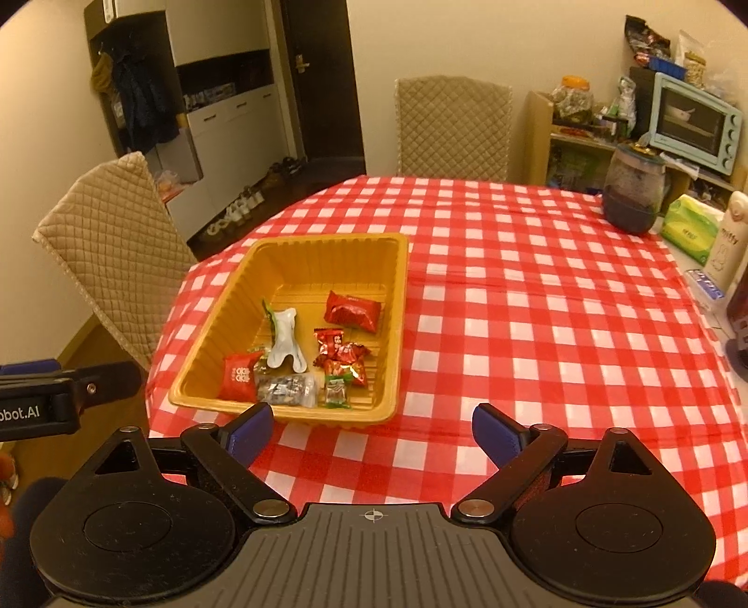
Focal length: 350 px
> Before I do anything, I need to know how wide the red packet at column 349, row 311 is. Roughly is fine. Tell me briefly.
Approximately 3 centimeters.
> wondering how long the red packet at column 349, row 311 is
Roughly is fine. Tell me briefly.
About 6 centimeters.
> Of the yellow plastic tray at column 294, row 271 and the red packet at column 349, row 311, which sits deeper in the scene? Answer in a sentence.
I think the yellow plastic tray.
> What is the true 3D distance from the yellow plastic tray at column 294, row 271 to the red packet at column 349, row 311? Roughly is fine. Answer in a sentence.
It's about 13 centimeters.
